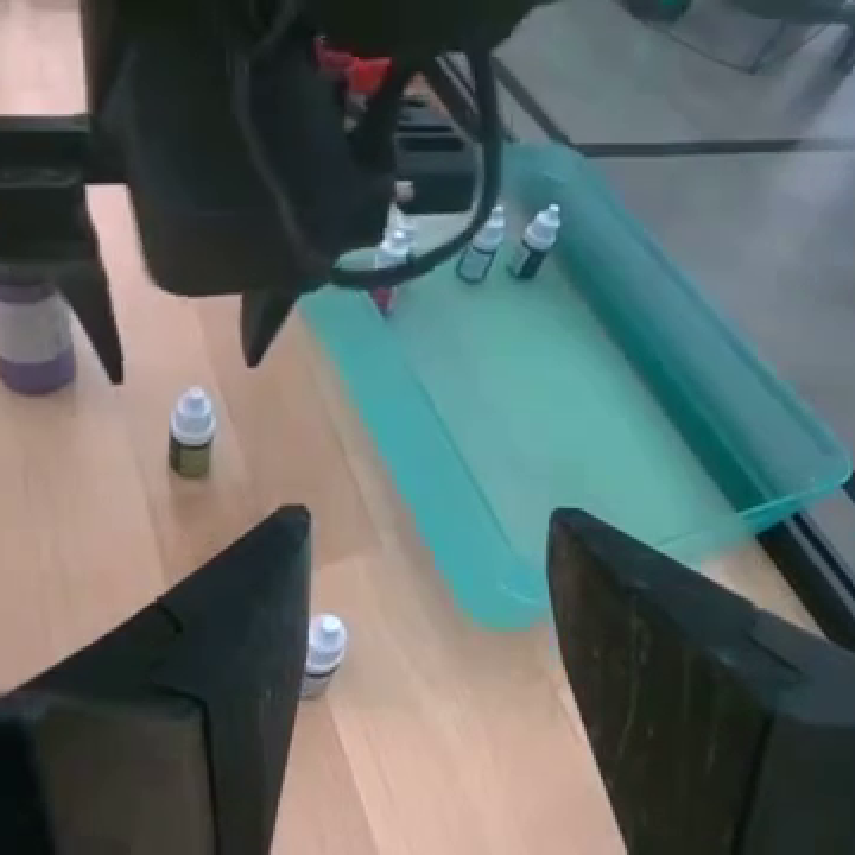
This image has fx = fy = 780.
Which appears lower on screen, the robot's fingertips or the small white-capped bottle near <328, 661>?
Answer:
The small white-capped bottle near <328, 661>
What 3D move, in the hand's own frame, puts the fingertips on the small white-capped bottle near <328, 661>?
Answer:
0.020 m to the left, 0.119 m down, 0.132 m forward
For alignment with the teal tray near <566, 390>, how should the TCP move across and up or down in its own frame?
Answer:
0.106 m to the right, 0.077 m down
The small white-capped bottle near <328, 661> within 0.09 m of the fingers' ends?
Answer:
Nope
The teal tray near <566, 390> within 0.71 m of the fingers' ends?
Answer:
Yep
